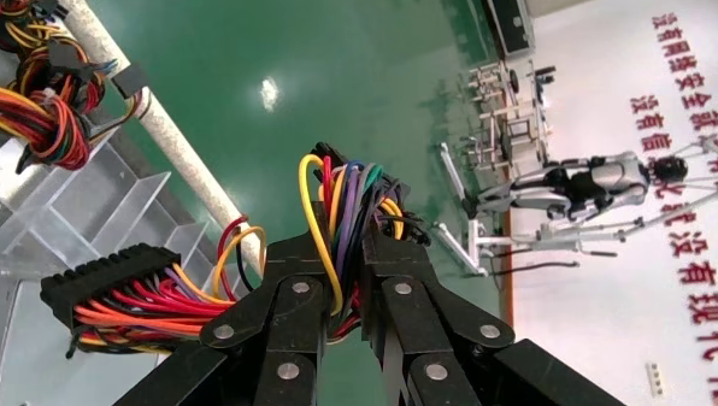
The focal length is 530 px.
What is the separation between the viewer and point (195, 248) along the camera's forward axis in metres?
0.544

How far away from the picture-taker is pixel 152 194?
507 millimetres

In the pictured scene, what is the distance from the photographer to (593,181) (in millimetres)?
3982

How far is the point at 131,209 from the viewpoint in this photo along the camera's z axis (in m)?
0.482

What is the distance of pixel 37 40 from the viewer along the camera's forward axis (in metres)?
0.292
